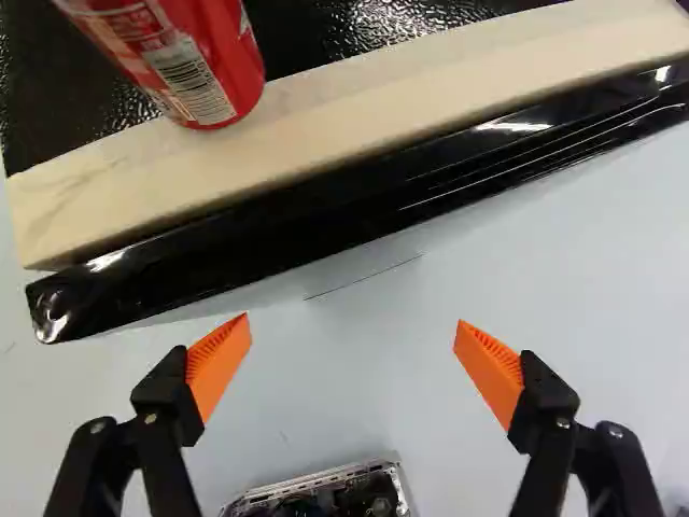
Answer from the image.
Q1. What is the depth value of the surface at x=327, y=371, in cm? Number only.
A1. 89.3

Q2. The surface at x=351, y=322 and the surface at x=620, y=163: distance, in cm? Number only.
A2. 128.8

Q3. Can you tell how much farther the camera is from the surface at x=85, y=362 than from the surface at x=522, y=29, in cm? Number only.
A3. 70.2

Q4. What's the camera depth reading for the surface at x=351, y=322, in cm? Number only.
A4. 91.6

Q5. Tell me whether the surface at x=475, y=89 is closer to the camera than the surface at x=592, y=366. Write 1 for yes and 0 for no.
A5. 1

